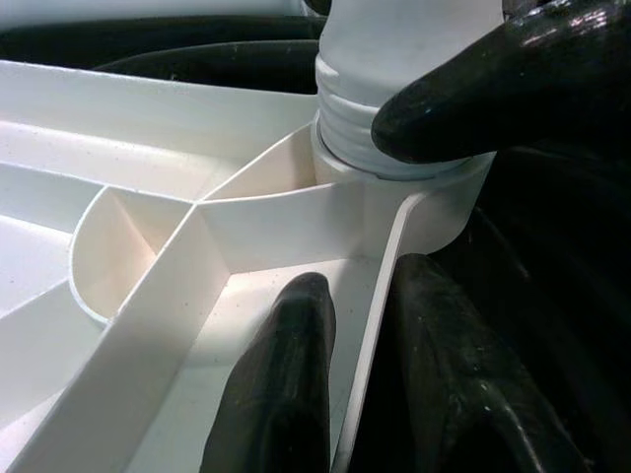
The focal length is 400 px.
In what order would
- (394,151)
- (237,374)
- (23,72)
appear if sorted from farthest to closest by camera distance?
(23,72) > (394,151) > (237,374)

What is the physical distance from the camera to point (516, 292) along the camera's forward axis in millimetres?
133

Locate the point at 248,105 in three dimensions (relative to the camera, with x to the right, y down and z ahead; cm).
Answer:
(-3.1, -5.7, 17.5)

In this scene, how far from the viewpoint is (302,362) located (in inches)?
2.55

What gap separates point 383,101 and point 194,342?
9.7 centimetres

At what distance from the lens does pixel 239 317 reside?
0.456 ft

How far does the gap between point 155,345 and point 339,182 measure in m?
0.07

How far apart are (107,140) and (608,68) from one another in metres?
0.22

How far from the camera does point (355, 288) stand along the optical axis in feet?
0.45

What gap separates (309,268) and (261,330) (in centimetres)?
7.2

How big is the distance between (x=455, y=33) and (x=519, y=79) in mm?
31

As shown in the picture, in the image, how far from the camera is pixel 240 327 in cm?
13.6

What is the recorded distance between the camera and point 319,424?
0.06m

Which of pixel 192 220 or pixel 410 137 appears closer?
pixel 410 137

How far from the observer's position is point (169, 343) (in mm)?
122

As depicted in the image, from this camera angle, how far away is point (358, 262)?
0.14m

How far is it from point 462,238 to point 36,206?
173mm

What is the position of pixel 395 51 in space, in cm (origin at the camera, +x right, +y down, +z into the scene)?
(1.8, -4.5, 9.7)

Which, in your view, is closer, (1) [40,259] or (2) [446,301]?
(2) [446,301]

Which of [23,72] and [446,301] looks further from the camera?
[23,72]

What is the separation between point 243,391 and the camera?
6.2 centimetres

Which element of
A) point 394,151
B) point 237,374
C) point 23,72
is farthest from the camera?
point 23,72

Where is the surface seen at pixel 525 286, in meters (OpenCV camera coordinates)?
(0.068, 0.017, 0.133)
